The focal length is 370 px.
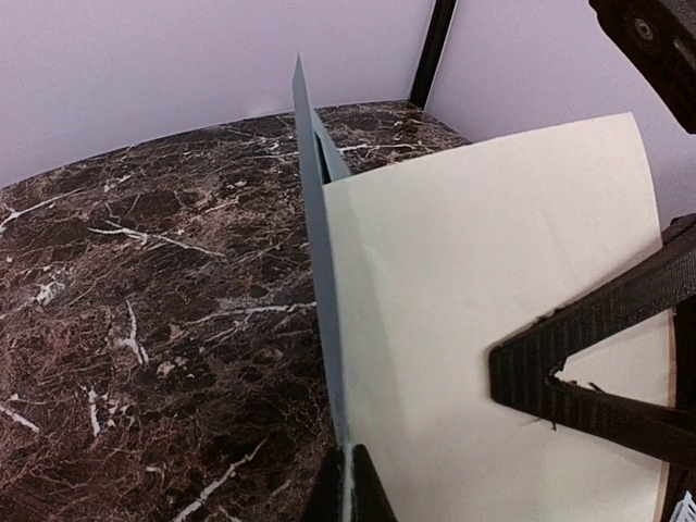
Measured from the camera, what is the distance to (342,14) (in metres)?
0.566

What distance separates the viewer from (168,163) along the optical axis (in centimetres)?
45.8

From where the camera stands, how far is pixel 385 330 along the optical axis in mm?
100

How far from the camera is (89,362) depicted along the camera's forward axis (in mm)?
256

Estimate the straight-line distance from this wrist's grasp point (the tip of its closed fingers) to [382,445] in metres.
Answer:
0.013

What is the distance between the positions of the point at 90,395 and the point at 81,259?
0.157m

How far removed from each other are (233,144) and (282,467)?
43.8cm

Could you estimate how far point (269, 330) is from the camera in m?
0.313

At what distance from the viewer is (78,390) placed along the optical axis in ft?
0.778

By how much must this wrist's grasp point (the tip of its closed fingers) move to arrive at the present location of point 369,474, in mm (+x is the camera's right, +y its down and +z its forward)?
(4, -6, -18)

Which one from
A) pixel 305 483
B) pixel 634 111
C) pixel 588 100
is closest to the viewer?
pixel 305 483

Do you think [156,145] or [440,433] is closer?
[440,433]

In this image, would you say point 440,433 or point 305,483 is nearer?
point 440,433

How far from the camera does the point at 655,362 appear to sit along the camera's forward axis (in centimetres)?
7.2

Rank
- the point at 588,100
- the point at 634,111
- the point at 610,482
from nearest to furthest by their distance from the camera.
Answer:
the point at 610,482 < the point at 634,111 < the point at 588,100

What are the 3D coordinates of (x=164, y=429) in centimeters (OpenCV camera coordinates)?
(-12.8, 12.2, 23.6)

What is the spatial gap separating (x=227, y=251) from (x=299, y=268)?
76mm

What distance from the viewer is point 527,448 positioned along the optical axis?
0.086m

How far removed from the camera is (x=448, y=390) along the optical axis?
94 mm

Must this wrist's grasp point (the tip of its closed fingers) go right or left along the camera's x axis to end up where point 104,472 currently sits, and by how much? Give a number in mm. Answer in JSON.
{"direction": "left", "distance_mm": 169}

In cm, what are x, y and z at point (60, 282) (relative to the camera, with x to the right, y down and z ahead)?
(-27.8, 2.0, 30.1)

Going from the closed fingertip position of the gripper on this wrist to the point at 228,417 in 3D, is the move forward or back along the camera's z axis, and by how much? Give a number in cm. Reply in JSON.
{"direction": "forward", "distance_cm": 16.1}

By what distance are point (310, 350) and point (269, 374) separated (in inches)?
1.63

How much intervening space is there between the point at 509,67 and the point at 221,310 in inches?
26.40

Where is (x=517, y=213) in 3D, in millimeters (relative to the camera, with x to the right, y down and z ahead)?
(45, -12, 87)

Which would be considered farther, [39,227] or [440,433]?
[39,227]

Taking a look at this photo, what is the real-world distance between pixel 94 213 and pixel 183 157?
15.3 centimetres
